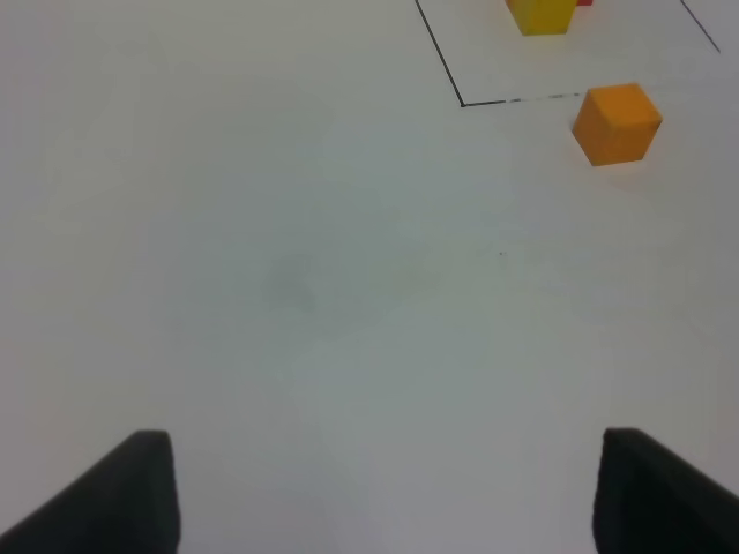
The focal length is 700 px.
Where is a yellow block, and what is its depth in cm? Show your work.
Position in the image: (537, 16)
Edge pixels: (514, 17), (570, 17)
Apparent size = 570 − 514 = 56 px
True size ≈ 4.7 cm
Depth = focal length × true size / apparent size = 700 × 4.7 / 56 = 58.8 cm
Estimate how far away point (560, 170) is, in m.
0.503
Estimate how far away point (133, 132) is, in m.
0.503
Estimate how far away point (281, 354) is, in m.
0.402
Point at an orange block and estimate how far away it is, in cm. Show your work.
Position in the image: (617, 124)
Edge pixels: (573, 130), (662, 118)
Apparent size = √((662 − 573)² + (130 − 118)²) = 90 px
True size ≈ 6.2 cm
Depth = focal length × true size / apparent size = 700 × 6.2 / 90 = 48.2 cm
